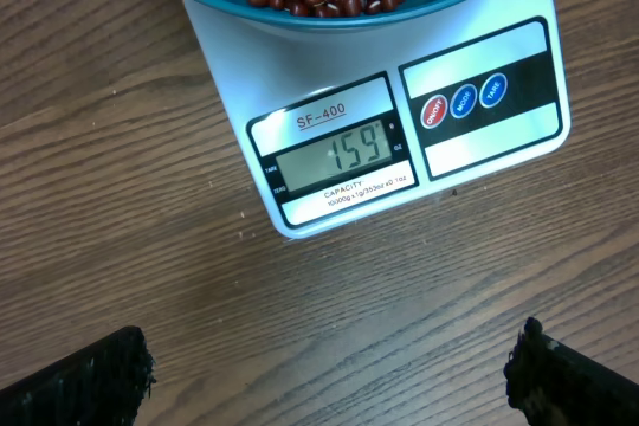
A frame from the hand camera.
In the gripper's forward direction, the gap from the tips to the scale seen at [370, 154] measures 0.105 m.
The fingertips would draw even with the display seen at [336, 154] after a forward move of 0.104 m.
The end effector points straight at the scale seen at [370, 154] after shifting 0.016 m to the right and 0.017 m up.
To point right at the display seen at [336, 154], I need to shift 0.000 m to the right and 0.018 m up.
